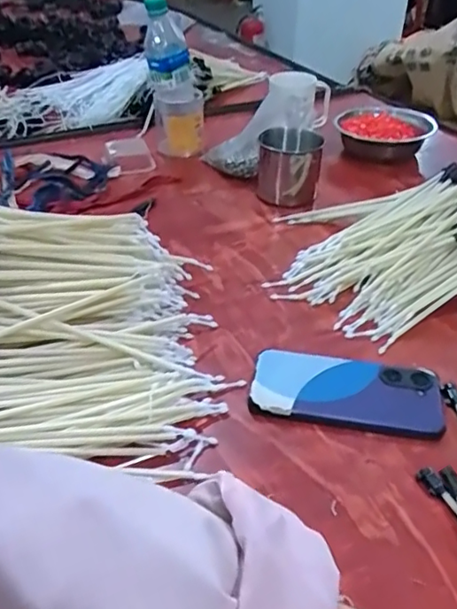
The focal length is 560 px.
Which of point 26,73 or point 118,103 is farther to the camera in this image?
point 26,73

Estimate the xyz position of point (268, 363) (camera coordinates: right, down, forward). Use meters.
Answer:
(0.038, 0.055, 0.524)

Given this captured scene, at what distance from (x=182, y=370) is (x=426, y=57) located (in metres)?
1.44

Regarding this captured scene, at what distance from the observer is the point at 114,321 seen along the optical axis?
530mm

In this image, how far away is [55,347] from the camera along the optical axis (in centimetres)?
49.2

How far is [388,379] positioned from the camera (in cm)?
51.2

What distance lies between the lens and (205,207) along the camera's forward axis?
823 millimetres

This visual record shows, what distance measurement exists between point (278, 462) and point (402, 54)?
1501mm

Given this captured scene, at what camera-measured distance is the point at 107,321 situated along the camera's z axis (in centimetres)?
52.5

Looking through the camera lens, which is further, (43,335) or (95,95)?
(95,95)

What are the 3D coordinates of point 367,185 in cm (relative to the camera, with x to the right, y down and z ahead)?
(23.2, -19.9, 94.7)

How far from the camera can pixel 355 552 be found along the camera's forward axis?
388 mm

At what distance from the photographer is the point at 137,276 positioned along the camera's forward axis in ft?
1.76

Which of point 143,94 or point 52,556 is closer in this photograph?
point 52,556

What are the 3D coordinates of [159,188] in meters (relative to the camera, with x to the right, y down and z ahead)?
(-0.104, -0.175, 0.853)

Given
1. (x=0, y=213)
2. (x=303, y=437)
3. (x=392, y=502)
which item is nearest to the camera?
(x=392, y=502)

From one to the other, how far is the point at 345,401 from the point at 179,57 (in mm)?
636

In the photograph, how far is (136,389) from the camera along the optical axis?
47.6 cm

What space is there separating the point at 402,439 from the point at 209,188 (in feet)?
1.72

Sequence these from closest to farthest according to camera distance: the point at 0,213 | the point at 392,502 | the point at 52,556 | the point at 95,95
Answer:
the point at 52,556 < the point at 392,502 < the point at 0,213 < the point at 95,95

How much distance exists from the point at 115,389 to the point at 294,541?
0.26 meters

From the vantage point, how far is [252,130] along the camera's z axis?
84.3 centimetres

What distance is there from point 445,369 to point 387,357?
0.06 meters
